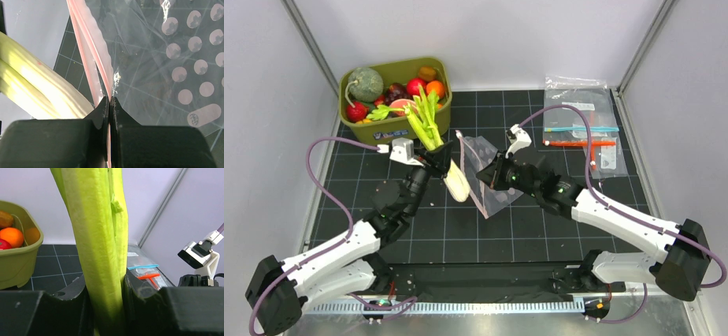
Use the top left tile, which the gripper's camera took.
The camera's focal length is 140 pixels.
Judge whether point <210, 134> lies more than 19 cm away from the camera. Yes.
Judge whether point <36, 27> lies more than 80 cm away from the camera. No.
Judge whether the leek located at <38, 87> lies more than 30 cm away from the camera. No.
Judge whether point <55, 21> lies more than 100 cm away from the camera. No.
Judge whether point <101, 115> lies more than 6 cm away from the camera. Yes.
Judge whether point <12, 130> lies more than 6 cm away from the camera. No.
